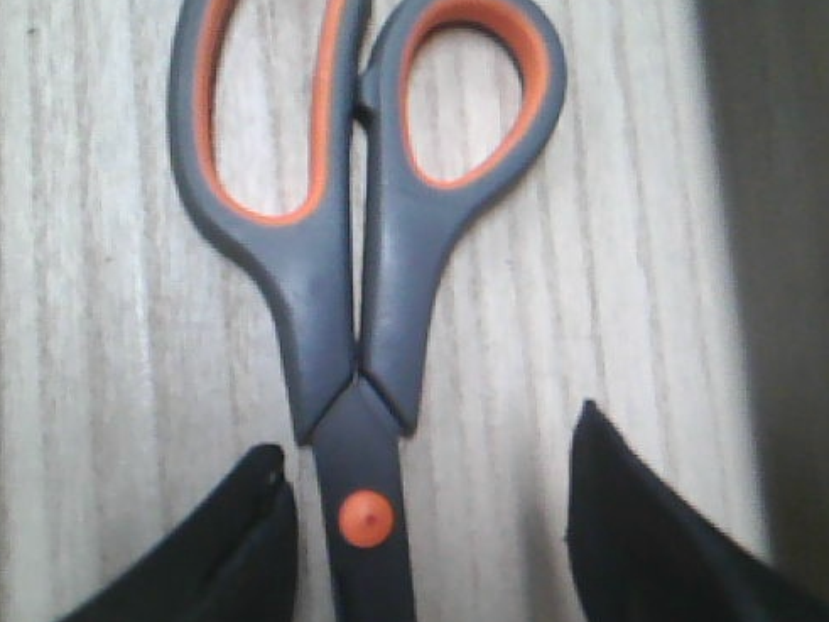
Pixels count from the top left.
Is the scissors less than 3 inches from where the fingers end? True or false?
true

